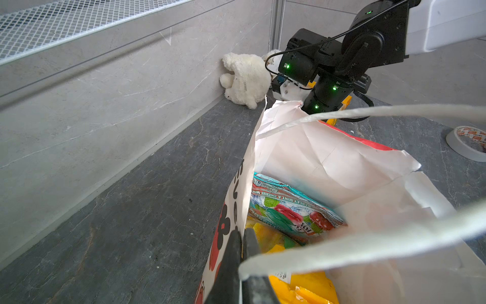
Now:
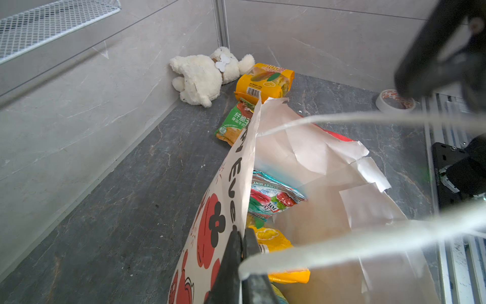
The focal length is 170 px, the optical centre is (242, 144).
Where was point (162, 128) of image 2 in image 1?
[203, 121]
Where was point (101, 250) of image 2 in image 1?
[132, 232]
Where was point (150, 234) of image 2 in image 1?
[181, 228]
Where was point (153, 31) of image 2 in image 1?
[214, 24]
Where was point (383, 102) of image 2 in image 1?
[458, 139]
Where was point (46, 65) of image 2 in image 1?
[118, 43]
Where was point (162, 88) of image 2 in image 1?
[210, 82]
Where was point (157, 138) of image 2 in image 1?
[197, 131]
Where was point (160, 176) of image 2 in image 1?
[196, 170]
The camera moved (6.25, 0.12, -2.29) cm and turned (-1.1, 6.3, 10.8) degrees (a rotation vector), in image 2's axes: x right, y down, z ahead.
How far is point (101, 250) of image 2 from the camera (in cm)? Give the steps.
Match in image 1: (132, 232)
Lens distortion: small, but non-square pixels can throw off triangulation
Depth: about 34.2 cm
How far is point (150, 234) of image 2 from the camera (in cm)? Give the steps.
Match in image 1: (181, 228)
Lens distortion: small, but non-square pixels can throw off triangulation
Depth: about 35.4 cm
